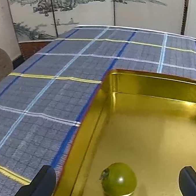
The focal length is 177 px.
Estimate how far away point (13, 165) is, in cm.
20.8
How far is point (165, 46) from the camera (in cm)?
45.5
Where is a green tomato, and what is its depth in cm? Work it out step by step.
Location: (119, 180)
Edges: (101, 184), (135, 177)
Span in the image = sqrt((135 - 101)**2 + (184 - 177)**2) = 35 px
Actual span ~ 3.5 cm
Distance = focal length * actual span / span in the image = 177 * 3.5 / 35 = 17.7 cm
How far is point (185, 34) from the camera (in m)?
0.800
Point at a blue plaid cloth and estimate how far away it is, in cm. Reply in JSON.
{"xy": [35, 108], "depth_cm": 28.7}
